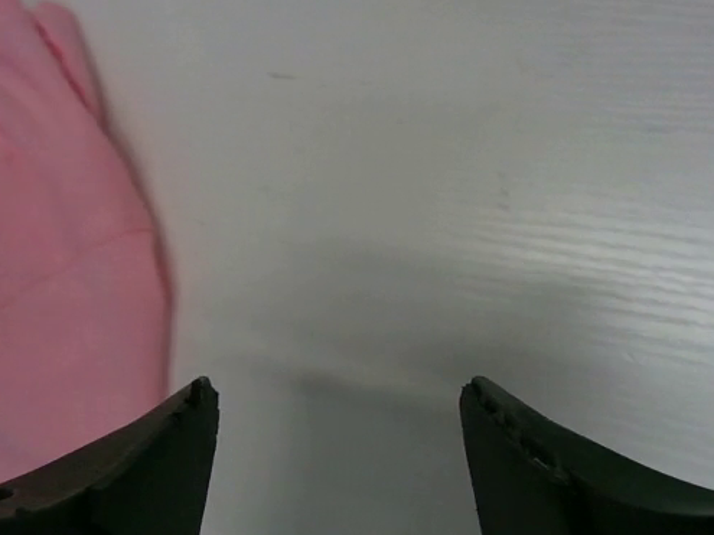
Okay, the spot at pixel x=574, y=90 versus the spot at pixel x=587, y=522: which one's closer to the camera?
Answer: The spot at pixel x=587, y=522, I think.
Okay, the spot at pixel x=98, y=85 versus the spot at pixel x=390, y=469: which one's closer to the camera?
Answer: The spot at pixel x=390, y=469, I think.
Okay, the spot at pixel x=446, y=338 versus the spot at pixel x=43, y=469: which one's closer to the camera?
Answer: The spot at pixel x=43, y=469, I think.
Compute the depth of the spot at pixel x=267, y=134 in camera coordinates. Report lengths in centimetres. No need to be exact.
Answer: Close to 21 cm.
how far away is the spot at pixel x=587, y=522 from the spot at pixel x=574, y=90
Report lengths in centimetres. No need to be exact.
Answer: approx 15 cm
